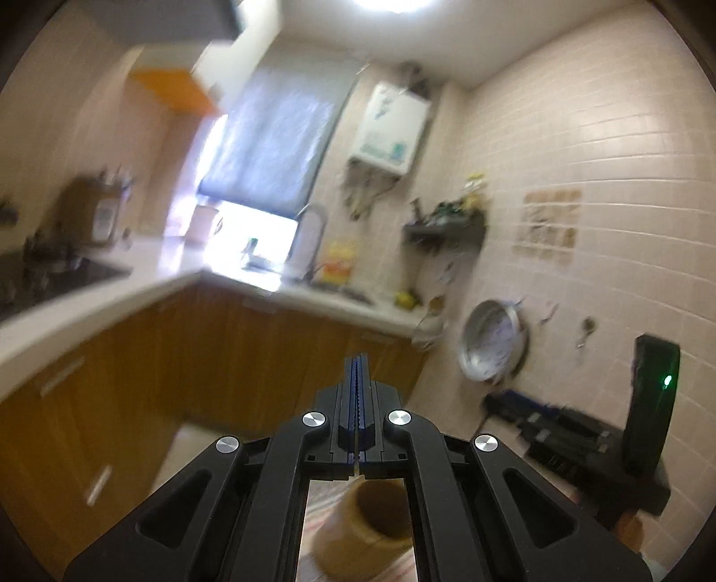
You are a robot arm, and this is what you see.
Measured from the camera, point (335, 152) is 146 centimetres away.
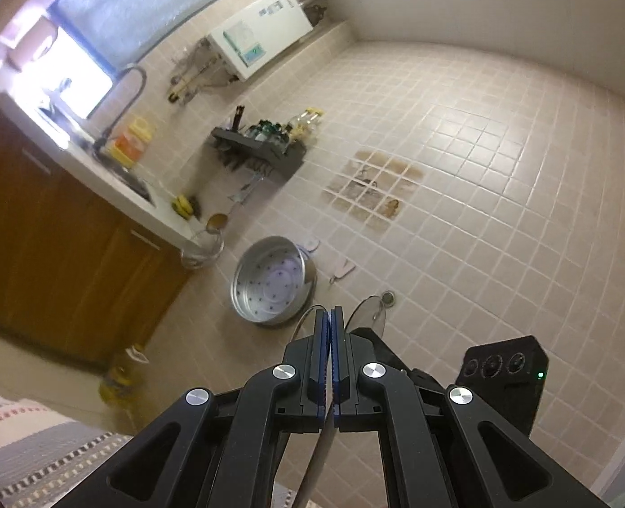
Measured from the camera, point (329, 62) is 137 centimetres away.
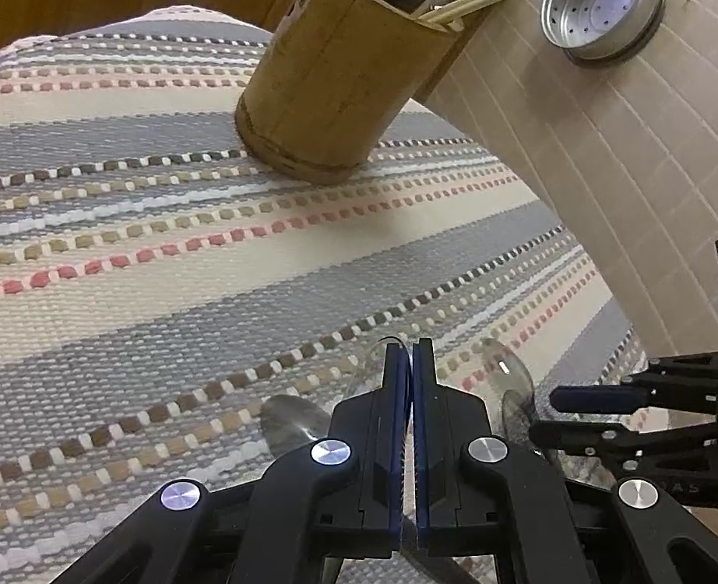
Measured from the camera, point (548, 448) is 26 centimetres away.
